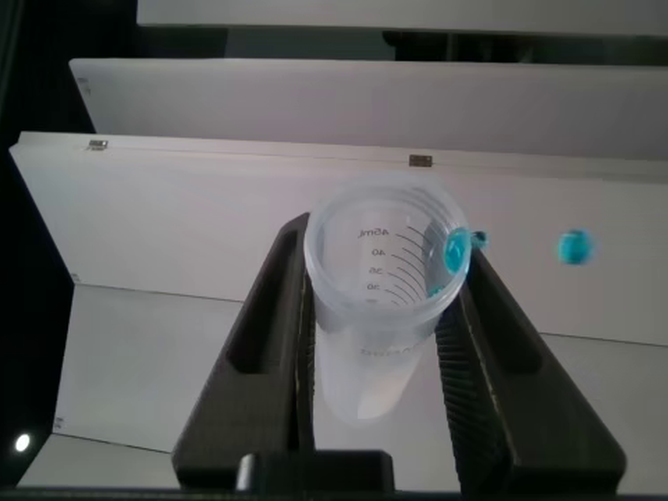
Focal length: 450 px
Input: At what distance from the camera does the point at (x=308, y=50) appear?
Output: roughly 1.518 meters
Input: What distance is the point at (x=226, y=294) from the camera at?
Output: roughly 1.142 meters
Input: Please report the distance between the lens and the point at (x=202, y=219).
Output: roughly 1.010 meters
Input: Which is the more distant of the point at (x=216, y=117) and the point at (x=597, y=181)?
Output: the point at (x=216, y=117)
